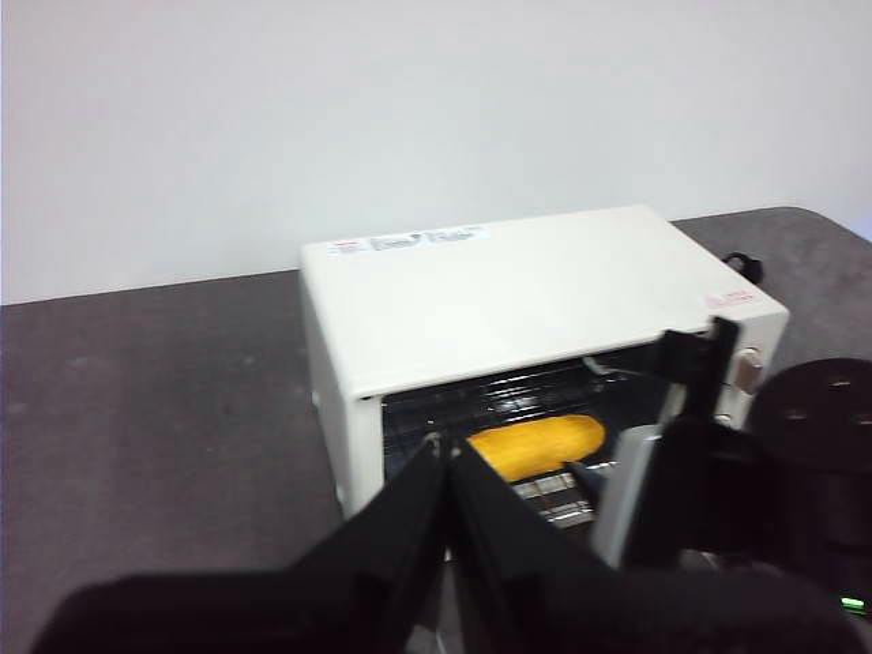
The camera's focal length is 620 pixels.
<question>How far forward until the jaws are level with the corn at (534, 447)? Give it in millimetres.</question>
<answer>318 millimetres</answer>
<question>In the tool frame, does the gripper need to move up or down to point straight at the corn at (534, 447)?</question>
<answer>down</answer>
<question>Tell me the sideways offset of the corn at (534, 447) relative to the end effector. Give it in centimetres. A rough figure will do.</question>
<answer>right by 7 centimetres</answer>
